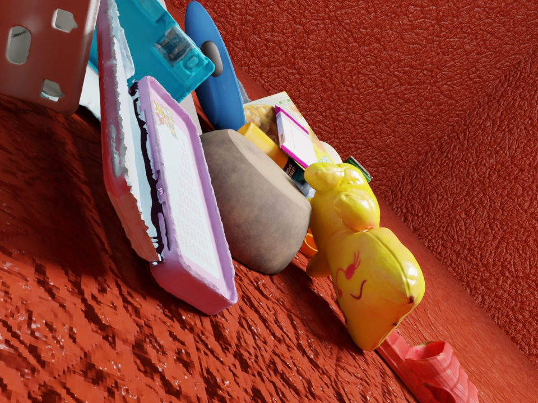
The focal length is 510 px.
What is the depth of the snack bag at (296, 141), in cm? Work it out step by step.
Edges: (276, 105), (305, 169)
Physical size ≈ 9.9 cm
Size in pixels = √((305 - 276)² + (169 - 105)²) = 70 px
Distance from the camera = focal length × physical size / size in pixels = 510 × 9.9 / 70 = 72.1 cm
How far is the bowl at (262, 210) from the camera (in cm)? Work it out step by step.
Edges: (231, 129), (270, 274)
Physical size ≈ 15.3 cm
Size in pixels = √((270 - 231)² + (274 - 129)²) = 150 px
Distance from the camera = focal length × physical size / size in pixels = 510 × 15.3 / 150 = 52.0 cm
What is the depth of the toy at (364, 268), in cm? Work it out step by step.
Edges: (306, 169), (400, 322)
Physical size ≈ 19.4 cm
Size in pixels = √((400 - 306)² + (322 - 169)²) = 180 px
Distance from the camera = focal length × physical size / size in pixels = 510 × 19.4 / 180 = 55.0 cm
